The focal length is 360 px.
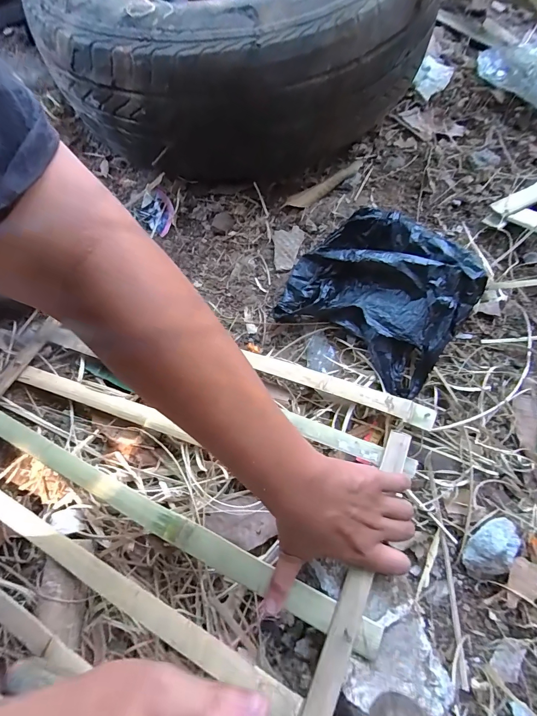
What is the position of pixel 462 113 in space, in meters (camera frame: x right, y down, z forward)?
(0.331, -0.416, 0.611)

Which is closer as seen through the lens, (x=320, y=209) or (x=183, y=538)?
(x=183, y=538)

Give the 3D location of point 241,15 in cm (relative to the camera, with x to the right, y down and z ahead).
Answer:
(-2.9, -37.5, 39.3)

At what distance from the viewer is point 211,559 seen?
1.081 feet

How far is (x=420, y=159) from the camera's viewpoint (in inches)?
22.88

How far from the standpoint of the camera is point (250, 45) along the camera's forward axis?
1.267 feet

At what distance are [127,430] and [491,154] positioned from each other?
0.674m

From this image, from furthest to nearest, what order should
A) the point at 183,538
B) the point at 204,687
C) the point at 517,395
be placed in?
the point at 517,395, the point at 183,538, the point at 204,687

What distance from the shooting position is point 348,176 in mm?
548

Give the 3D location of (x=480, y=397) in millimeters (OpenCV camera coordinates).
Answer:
(251, 47, 423)

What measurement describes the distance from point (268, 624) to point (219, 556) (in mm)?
93

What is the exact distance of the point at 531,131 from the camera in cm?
59.1

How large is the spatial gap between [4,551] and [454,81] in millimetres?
959

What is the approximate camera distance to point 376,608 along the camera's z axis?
309mm

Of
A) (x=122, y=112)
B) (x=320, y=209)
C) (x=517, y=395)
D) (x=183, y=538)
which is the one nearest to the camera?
(x=183, y=538)

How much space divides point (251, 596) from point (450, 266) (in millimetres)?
407

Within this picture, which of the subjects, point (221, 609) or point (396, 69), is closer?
point (221, 609)

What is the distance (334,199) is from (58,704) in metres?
0.598

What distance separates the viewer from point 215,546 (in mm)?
336

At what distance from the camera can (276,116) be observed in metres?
0.439

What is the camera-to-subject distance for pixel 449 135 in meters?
0.598

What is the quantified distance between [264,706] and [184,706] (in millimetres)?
39
